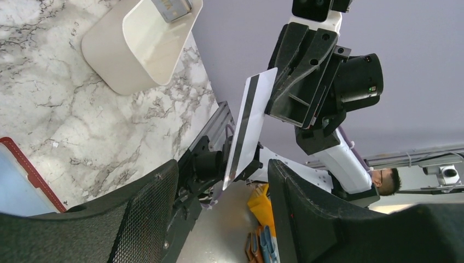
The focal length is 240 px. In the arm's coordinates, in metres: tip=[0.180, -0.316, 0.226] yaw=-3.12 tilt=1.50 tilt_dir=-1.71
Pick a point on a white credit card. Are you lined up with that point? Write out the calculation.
White credit card: at (260, 82)
Spot straight below the gripper: (20, 197)
Offset right in the picture ≈ -0.006 m (as if seen from straight overhead; perspective puts the point's pixel right of the landing spot)
Offset up in the picture ≈ 0.052 m
Picture right, in the arm's axes = (cos(yaw), sin(yaw)) = (cos(-3.12), sin(-3.12)) = (-1.000, -0.022)
Picture up, in the arm's axes = (-sin(yaw), cos(yaw)) = (0.022, -1.000)
Move = offset right × picture right + offset up × picture up = -0.006 × (-1.000, -0.022) + 0.052 × (0.022, -1.000) = (0.007, -0.052) m
Goal = tip + move = (0.180, -0.316) + (0.007, -0.052) = (0.187, -0.368) m
Distance to move = √(0.007² + (-0.052)²) = 0.052 m
Lined up (within 0.02 m)? 0.052 ≥ 0.02, so no
